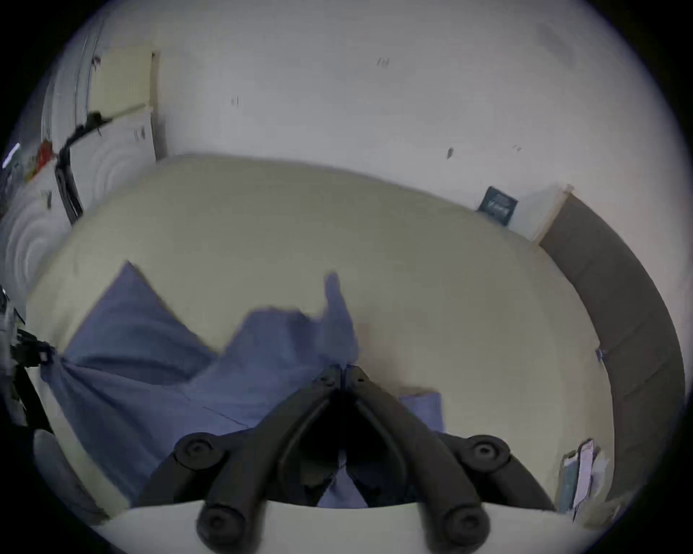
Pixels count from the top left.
the depth at the spot at (498,348) (inches)? Round it. Return JSON.
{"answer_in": 11}

What distance separates the spot at (183,253) from the camera (inches)? Round it. Return JSON.
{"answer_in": 12}

Between the spot at (344,220) and the spot at (282,179), which is nearer the lens? Return JSON.
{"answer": "spot at (344,220)"}

Camera-to-spot at (299,208) range (inches)? Round it. Return JSON.
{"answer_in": 19}

